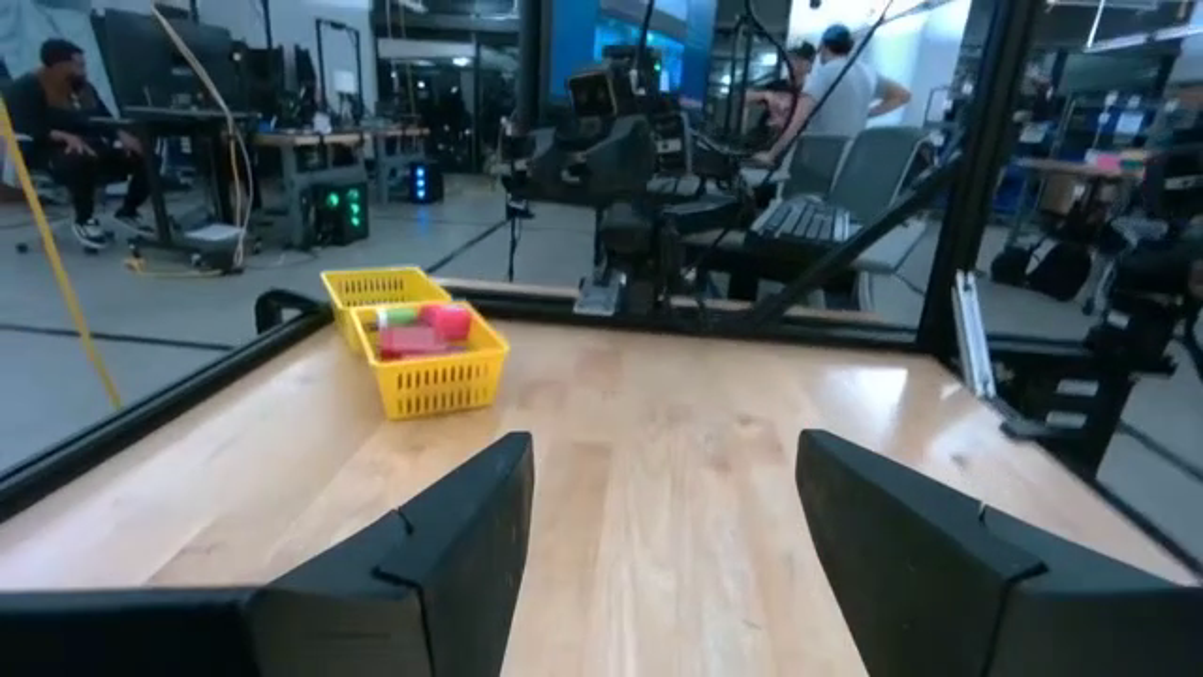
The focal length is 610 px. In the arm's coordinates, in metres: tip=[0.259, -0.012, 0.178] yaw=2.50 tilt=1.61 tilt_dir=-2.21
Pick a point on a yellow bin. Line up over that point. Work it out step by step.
Yellow bin: at (444, 384)
Spot straight below the gripper: below the image
Offset right in the image ≈ -0.131 m
Offset up in the image ≈ 0.363 m
Image right, in the arm's axes = (cos(yaw), sin(yaw)) = (cos(2.50), sin(2.50)) = (-0.801, 0.598)
Image up, in the arm's axes = (-sin(yaw), cos(yaw)) = (-0.598, -0.801)
Move = offset right × image right + offset up × image up = -0.131 × (-0.801, 0.598) + 0.363 × (-0.598, -0.801) = (-0.112, -0.369) m
New position = tip + move = (0.259, -0.012) + (-0.112, -0.369) = (0.147, -0.381) m
Length of the move = √((-0.112)² + (-0.369)²) = 0.386 m
Lined up before the move (within 0.02 m)? 0.386 ≥ 0.02, so no
